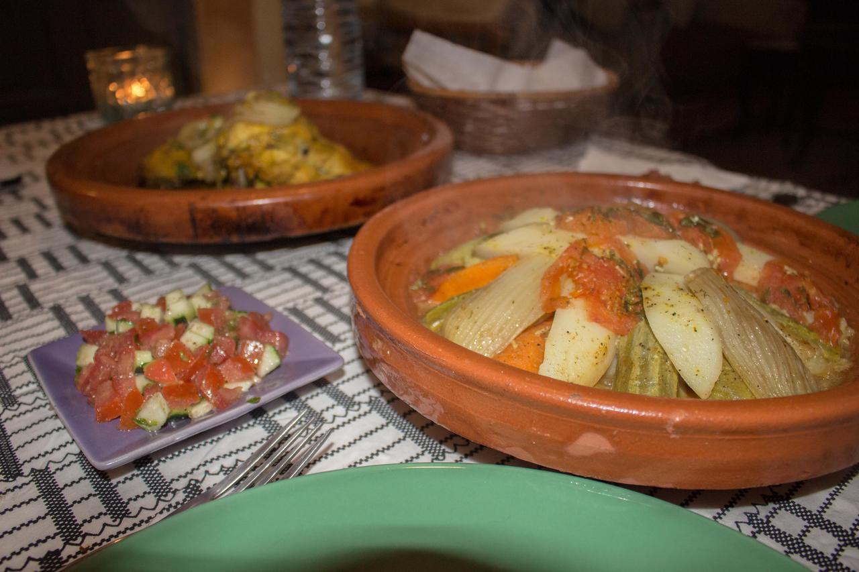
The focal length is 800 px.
[request] Taking depth into account, what's the distance between the metal fork near x=269, y=461 and the white napkin in basket near x=494, y=70 (centimeters)? Leave out the unit.
[reply] 53
[request] Let me know the length of the shallow clay bowl near x=245, y=213. Use centimeters. Leave out the unit.
[reply] 26
[request] Please tell me the depth of the metal fork near x=269, y=461 as seen from the camera. Use centimeters. Leave out the unit.
[reply] 36
[request] For this image, determine the depth of the cooked onion wedge near x=751, y=340. Use centimeters. Leave out the unit.
[reply] 37
[request] Which is the more faraway one, the white napkin in basket near x=494, y=70 or the shallow clay bowl near x=245, y=213?
[reply] white napkin in basket
